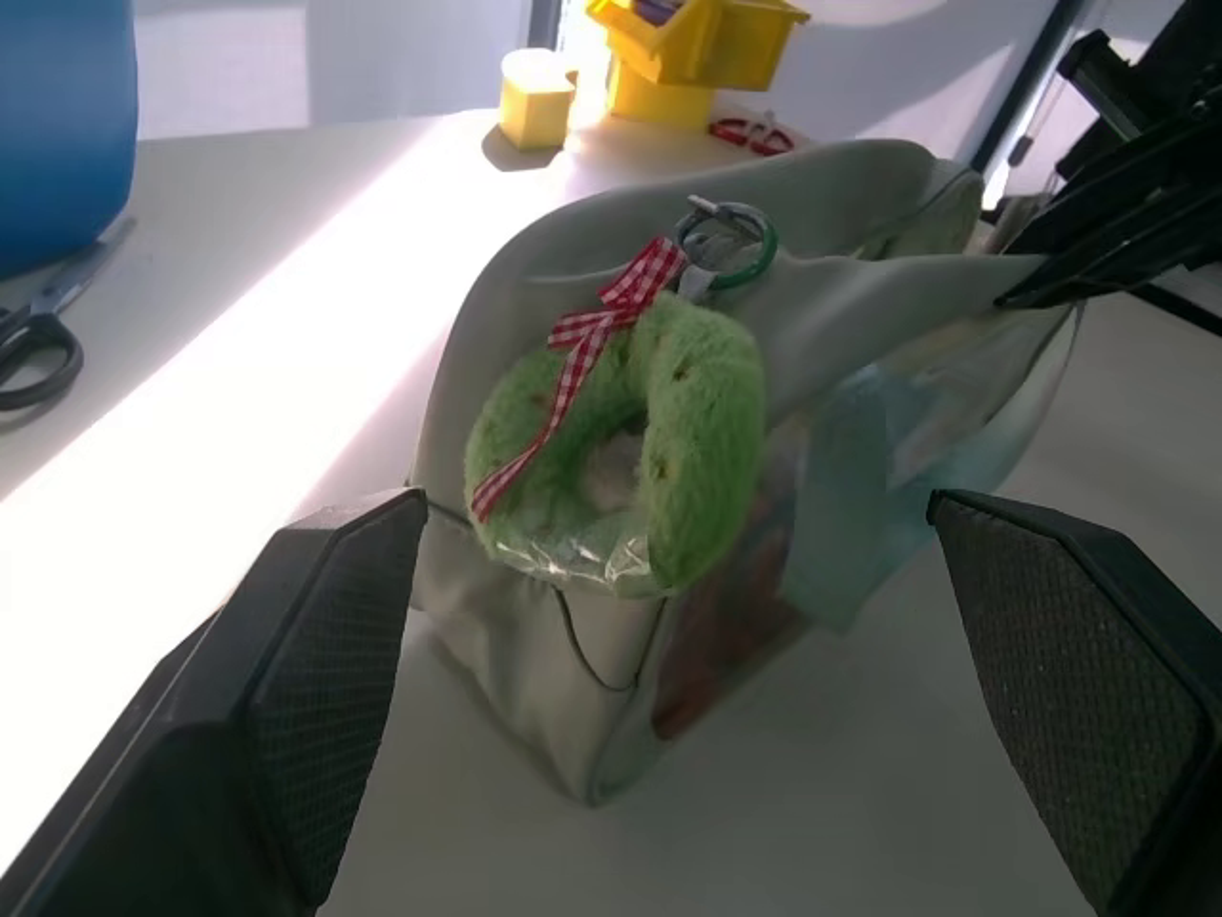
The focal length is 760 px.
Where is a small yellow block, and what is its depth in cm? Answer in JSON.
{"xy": [537, 85], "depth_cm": 61.2}
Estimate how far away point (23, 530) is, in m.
0.26
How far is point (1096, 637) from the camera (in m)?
0.07
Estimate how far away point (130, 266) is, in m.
0.40
